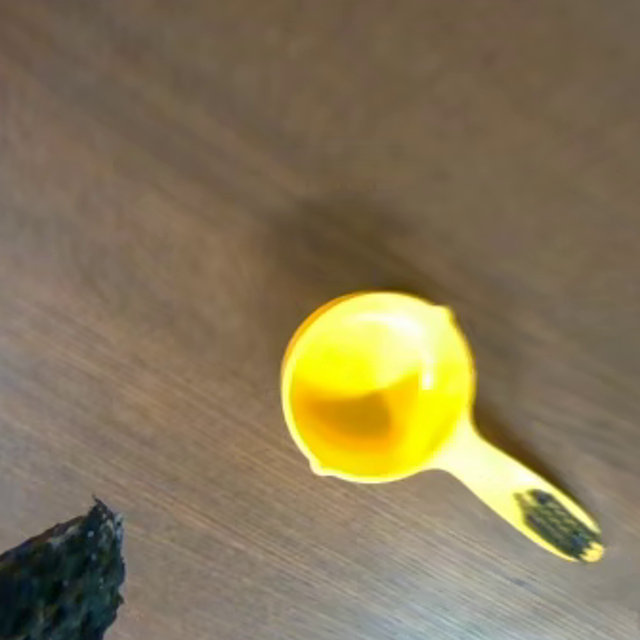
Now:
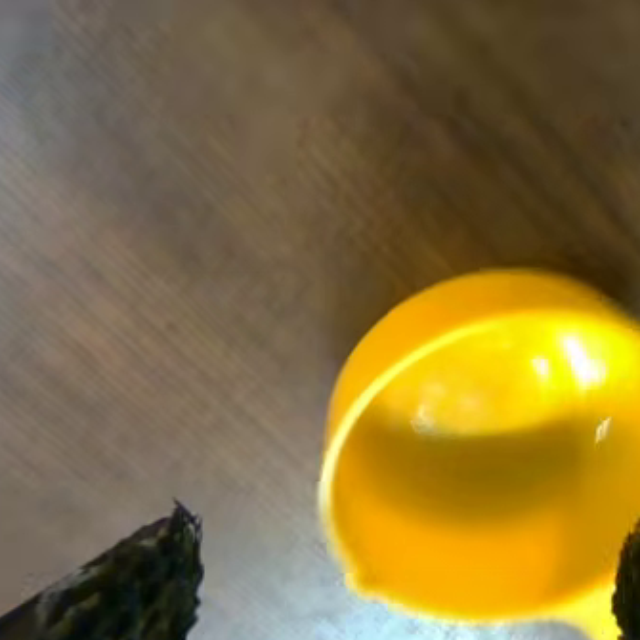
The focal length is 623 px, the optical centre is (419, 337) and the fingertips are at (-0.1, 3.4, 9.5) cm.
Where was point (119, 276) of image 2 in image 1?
[154, 360]
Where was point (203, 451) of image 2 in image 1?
[220, 449]
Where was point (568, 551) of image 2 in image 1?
[428, 431]
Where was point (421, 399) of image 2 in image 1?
[331, 380]
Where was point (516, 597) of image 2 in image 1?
[407, 461]
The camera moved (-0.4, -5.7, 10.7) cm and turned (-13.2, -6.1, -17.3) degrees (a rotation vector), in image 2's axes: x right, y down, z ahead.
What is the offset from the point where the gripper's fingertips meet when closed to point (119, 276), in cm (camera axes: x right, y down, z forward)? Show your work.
In image 1: (154, 360)
Lens distortion: small
With the camera's turn undone = (154, 360) rotated by (13.2, 6.1, 17.3) degrees = (248, 148)
Shift in x = 248 - 119 = 129 px
Pixels from centre = 248 - 419 = -171 px
Depth = (focal length * move right - pixels from centre * move ahead) / shift = (623 * (-0.4) - (-171) * 10.7) / 129 = (-249.2 - (-1829.7)) / 129 = 1580.5 / 129 = 12.3 cm
Right of the camera = (x - centre x) * depth / focal length = (119 - 419) * 12.3 / 623 = -5.9 cm
Down from the camera = (y - centre y) * depth / focal length = (276 - 337) * 12.3 / 623 = -1.2 cm
Offset = (right, down, depth) - fingertips = (-5.9, -1.2, 12.3) - (-0.1, 3.4, 9.5) = (-5.8, -4.6, 2.8) cm
Between the fingers? no
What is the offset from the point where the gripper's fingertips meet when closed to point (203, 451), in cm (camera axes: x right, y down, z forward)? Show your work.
In image 1: (220, 449)
Lens distortion: small
With the camera's turn undone = (220, 449) rotated by (13.2, 6.1, 17.3) degrees = (289, 253)
Shift in y = 253 - 451 = -198 px
Pixels from centre = 253 - 337 = -84 px
Depth = (focal length * move down - pixels from centre * move ahead) / shift = (623 * (-5.7) - (-84) * 10.7) / (-198) = (-3551.1 - (-898.8)) / (-198) = -2652.3 / (-198) = 13.4 cm
Right of the camera = (x - centre x) * depth / focal length = (203 - 419) * 13.4 / 623 = -4.6 cm
Down from the camera = (y - centre y) * depth / focal length = (451 - 337) * 13.4 / 623 = 2.5 cm
Offset = (right, down, depth) - fingertips = (-4.6, 2.5, 13.4) - (-0.1, 3.4, 9.5) = (-4.5, -0.9, 3.9) cm
Between the fingers? no
